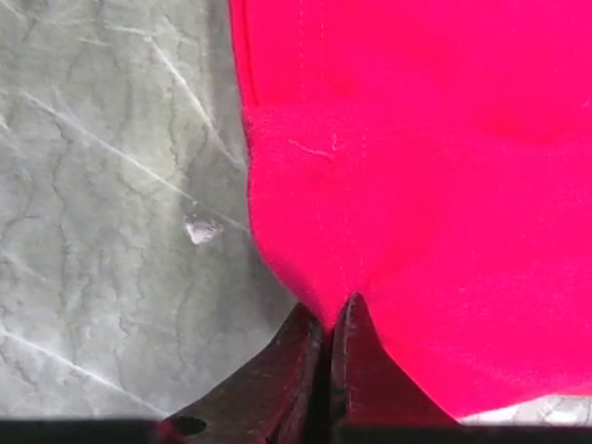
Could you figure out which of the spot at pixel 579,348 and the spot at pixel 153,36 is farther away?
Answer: That would be the spot at pixel 579,348.
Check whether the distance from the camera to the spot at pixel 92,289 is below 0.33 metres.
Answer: Yep.
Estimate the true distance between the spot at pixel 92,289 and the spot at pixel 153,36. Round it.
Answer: Somewhere around 0.06 metres.
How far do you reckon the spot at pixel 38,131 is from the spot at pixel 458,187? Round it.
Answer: My estimate is 0.10 metres.
